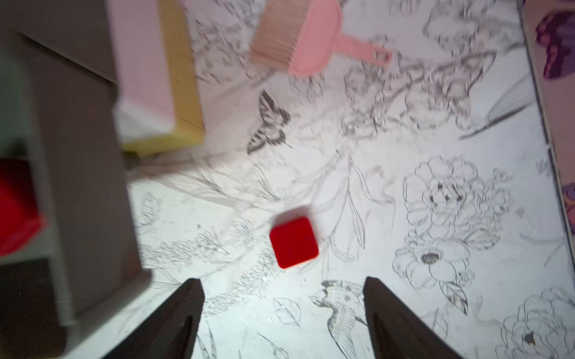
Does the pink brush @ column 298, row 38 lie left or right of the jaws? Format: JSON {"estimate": "right"}
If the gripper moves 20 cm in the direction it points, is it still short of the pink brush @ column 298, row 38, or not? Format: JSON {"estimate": true}
